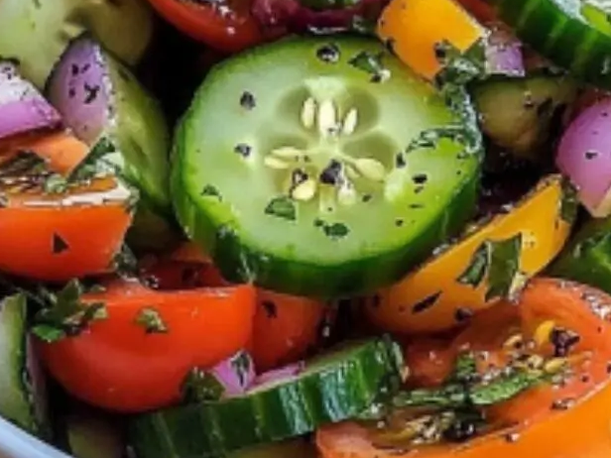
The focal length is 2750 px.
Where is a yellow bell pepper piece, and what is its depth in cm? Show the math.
Pixel: (470, 266)
Edge pixels: (381, 327), (567, 202)
Span in pixels = √((567 − 381)² + (327 − 202)²) = 224 px
True span ≈ 2.8 cm
Distance = focal length × true span / span in pixels = 2750 × 2.8 / 224 = 34.4 cm
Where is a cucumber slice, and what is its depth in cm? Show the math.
Pixel: (323, 166)
Edge pixels: (173, 168), (480, 164)
Span in pixels = √((480 − 173)² + (168 − 164)²) = 307 px
True span ≈ 3.9 cm
Distance = focal length × true span / span in pixels = 2750 × 3.9 / 307 = 34.9 cm
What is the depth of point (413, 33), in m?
0.358
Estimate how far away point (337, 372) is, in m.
0.335
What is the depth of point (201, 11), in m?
0.378
